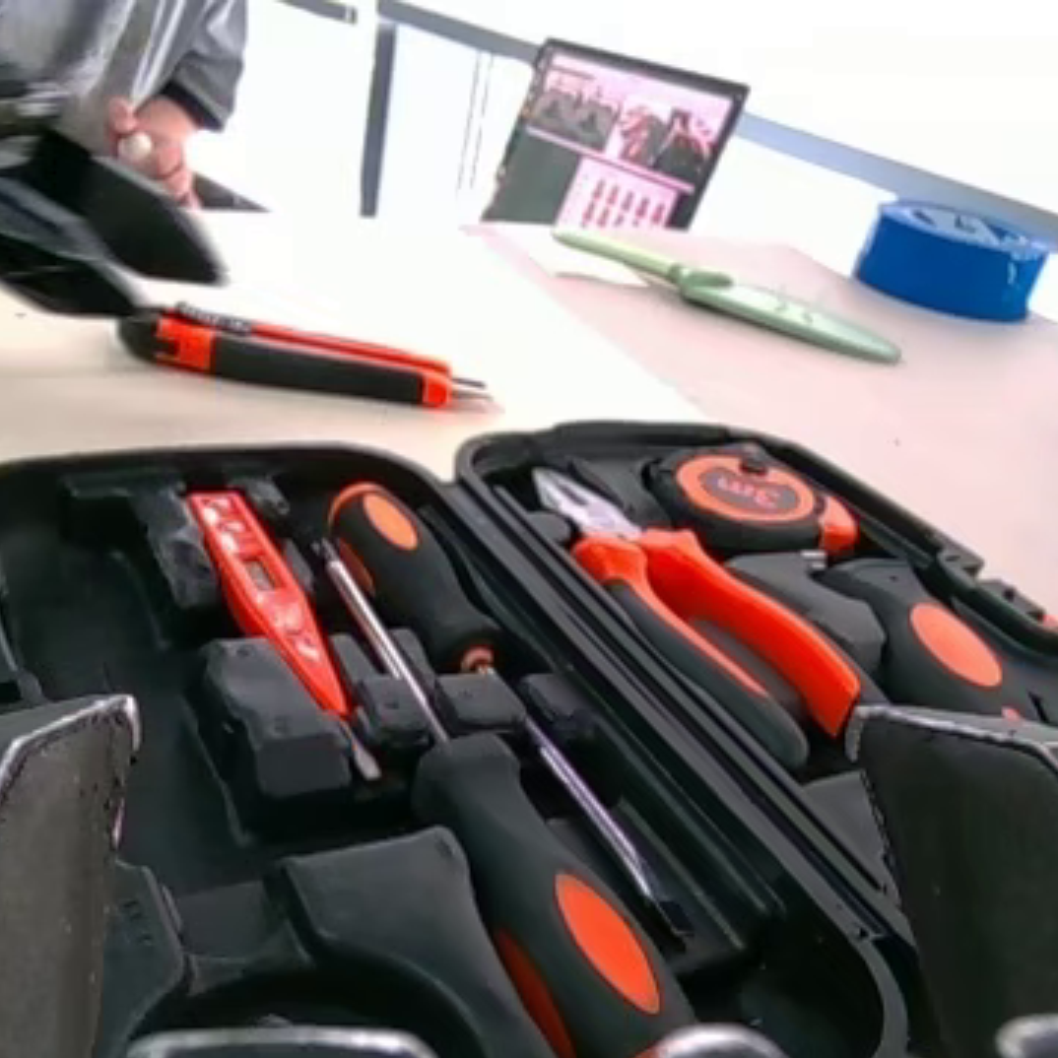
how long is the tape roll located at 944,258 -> 10.9 cm
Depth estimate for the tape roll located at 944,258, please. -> 76.0 cm
